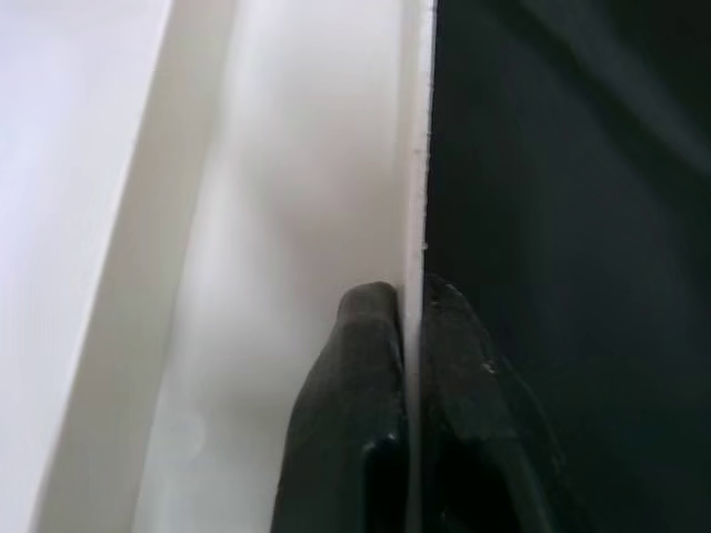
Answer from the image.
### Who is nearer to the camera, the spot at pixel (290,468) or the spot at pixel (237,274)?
spot at pixel (290,468)

